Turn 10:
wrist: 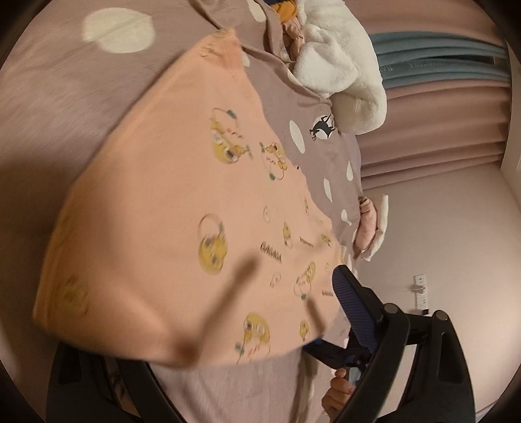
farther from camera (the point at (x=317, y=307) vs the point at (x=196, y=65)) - the point at (x=317, y=307)
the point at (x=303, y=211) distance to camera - 244 mm
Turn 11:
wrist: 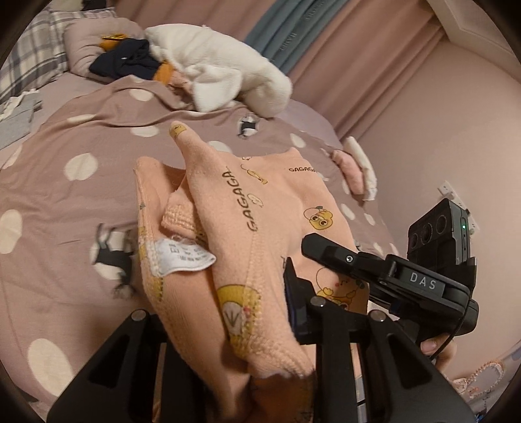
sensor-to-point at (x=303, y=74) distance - 1110 mm
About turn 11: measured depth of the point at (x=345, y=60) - 1024 mm
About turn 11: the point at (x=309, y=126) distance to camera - 994 mm
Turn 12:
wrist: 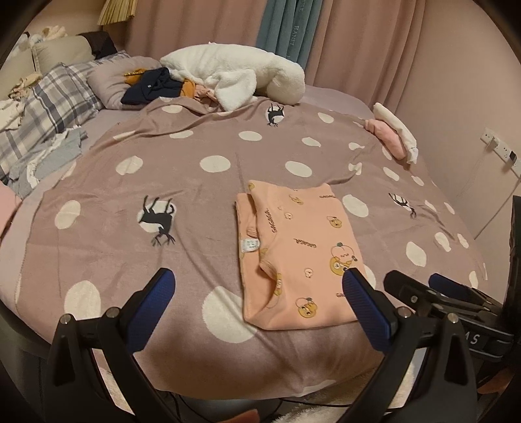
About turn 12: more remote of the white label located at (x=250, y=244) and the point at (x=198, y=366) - the white label located at (x=250, y=244)
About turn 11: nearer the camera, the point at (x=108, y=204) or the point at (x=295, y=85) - the point at (x=108, y=204)
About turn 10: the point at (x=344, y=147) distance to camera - 583 mm
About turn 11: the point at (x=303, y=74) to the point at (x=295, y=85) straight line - 113 mm
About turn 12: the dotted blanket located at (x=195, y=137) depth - 484 mm
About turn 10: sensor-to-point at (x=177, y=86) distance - 98 mm
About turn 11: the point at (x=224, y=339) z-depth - 68 mm
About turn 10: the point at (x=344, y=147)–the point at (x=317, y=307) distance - 524 mm
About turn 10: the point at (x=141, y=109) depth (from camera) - 82 mm
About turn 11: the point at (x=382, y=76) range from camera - 1119 mm
